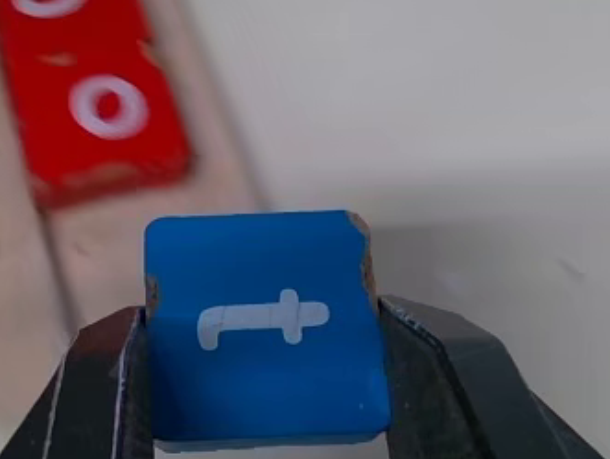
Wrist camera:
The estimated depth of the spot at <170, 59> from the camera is 0.166m.
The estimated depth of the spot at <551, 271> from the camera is 0.157m.
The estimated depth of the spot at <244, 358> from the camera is 0.093m.
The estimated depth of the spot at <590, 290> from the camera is 0.156m.
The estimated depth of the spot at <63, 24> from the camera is 0.154m.
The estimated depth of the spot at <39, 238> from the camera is 0.140m.
